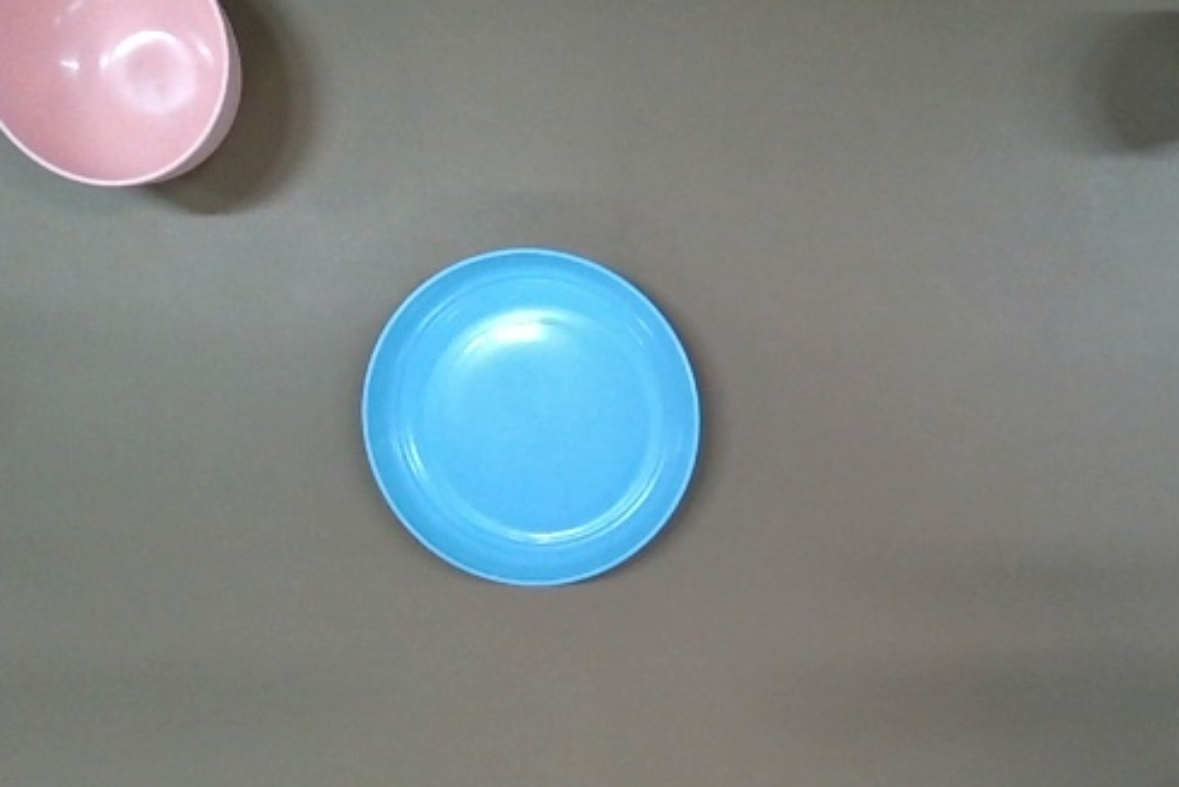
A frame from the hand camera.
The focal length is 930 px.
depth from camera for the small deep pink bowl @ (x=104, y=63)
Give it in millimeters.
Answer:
526 millimeters
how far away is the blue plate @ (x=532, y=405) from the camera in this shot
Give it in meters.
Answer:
0.565 meters
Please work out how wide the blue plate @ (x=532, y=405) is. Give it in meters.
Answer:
0.199 meters
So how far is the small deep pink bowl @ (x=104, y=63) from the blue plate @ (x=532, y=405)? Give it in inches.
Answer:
12.1 inches
